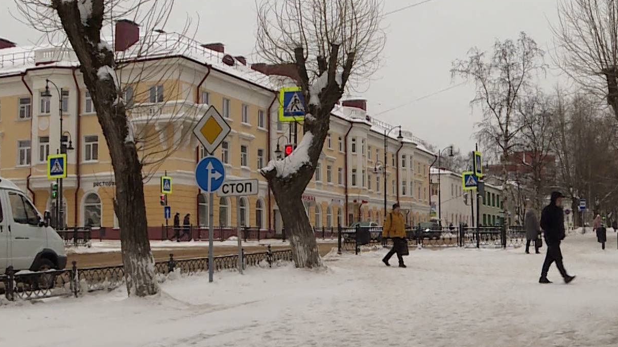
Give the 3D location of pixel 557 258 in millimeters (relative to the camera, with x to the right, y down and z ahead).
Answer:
(4575, 1561, 13228)

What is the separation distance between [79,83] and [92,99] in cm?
3792

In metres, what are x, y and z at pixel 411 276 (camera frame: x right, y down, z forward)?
(2.33, 2.33, 16.55)

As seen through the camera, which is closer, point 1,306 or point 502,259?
point 1,306

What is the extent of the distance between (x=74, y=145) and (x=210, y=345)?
136 feet

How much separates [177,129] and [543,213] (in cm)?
2965

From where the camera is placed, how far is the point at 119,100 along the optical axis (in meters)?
11.6

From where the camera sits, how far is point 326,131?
58.2 feet

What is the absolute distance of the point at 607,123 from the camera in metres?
43.6

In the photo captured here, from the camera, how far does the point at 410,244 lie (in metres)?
35.4

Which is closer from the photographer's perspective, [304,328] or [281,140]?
[304,328]

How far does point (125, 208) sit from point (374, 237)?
21.2 metres

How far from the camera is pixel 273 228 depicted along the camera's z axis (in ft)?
170

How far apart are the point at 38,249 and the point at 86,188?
1350 inches

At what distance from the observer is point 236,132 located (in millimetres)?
49822

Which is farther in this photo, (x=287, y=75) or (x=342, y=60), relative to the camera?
(x=287, y=75)

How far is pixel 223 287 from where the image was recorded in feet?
42.9

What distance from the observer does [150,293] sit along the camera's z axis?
1130 cm

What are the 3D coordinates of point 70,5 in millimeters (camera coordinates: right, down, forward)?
(-3503, -2481, 11374)

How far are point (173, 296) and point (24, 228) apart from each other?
11.1 feet

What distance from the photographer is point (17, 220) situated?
1333 centimetres

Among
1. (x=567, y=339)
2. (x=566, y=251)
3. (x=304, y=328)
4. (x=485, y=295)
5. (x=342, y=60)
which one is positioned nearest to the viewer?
(x=567, y=339)

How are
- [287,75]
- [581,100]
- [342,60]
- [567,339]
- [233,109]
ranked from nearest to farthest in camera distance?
[567,339]
[342,60]
[287,75]
[581,100]
[233,109]
